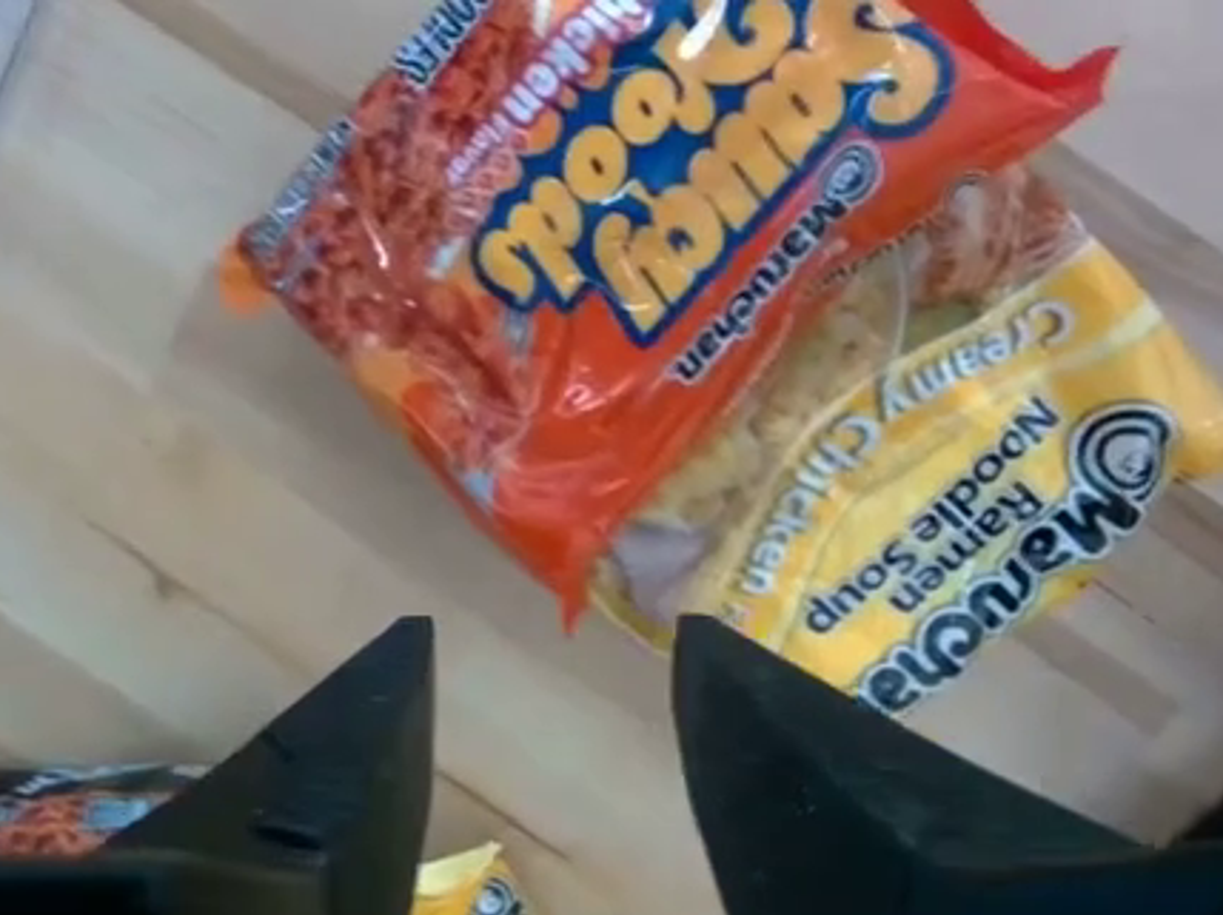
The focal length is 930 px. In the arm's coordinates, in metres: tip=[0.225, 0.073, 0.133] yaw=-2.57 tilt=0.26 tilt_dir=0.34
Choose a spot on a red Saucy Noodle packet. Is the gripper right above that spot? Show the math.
Red Saucy Noodle packet: at (651, 257)
Spot straight below the gripper: (641, 489)
Error right in the image: about -0.002 m
Error up in the image: about 0.044 m
Image right, in the arm's axes = (cos(yaw), sin(yaw)) = (cos(-2.57), sin(-2.57)) = (-0.841, -0.541)
Image up, in the arm's axes = (-sin(yaw), cos(yaw)) = (0.541, -0.841)
Move = error right * image right + error up * image up = -0.002 * (-0.841, -0.541) + 0.044 * (0.541, -0.841) = (0.025, -0.036) m
Goal = tip + move = (0.225, 0.073) + (0.025, -0.036) = (0.250, 0.037) m
Length of the move = sqrt(0.025^2 + (-0.036)^2) = 0.044 m
Lined up (within 0.02 m)? 0.044 >= 0.02, so no
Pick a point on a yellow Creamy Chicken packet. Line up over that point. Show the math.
Yellow Creamy Chicken packet: at (950, 528)
Spot straight below the gripper: (641, 489)
Error right in the image: about 0.064 m
Error up in the image: about -0.013 m
Image right, in the arm's axes = (cos(yaw), sin(yaw)) = (cos(-2.57), sin(-2.57)) = (-0.841, -0.541)
Image up, in the arm's axes = (-sin(yaw), cos(yaw)) = (0.541, -0.841)
Move = error right * image right + error up * image up = 0.064 * (-0.841, -0.541) + (-0.013) * (0.541, -0.841) = (-0.061, -0.024) m
Goal = tip + move = (0.225, 0.073) + (-0.061, -0.024) = (0.164, 0.049) m
Length of the move = sqrt((-0.061)^2 + (-0.024)^2) = 0.066 m
Lined up before the move (within 0.02 m)? 0.066 >= 0.02, so no
